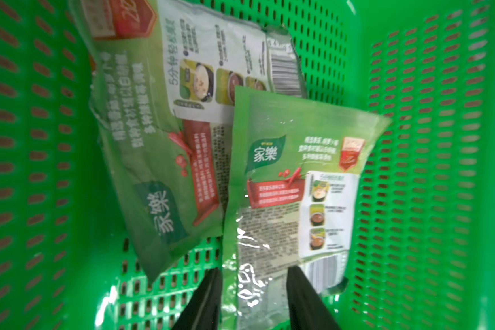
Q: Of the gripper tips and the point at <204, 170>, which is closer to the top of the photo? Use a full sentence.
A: The point at <204, 170> is closer to the top edge than the gripper tips.
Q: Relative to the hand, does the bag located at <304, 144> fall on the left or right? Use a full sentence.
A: Relative to the gripper, the bag located at <304, 144> is on the right.
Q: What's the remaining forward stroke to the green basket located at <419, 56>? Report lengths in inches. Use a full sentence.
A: Along where the gripper points, the separation between its tips and the green basket located at <419, 56> is 4.0 in.
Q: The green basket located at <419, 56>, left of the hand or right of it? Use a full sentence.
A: Measured against the claw, the green basket located at <419, 56> lies right.
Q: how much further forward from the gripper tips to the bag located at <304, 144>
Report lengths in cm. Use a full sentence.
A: Along the tool axis, the bag located at <304, 144> sits beyond the tool tip by 5.4 cm.
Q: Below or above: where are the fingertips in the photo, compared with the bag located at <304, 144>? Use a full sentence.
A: The fingertips appear below the bag located at <304, 144> in the photo.
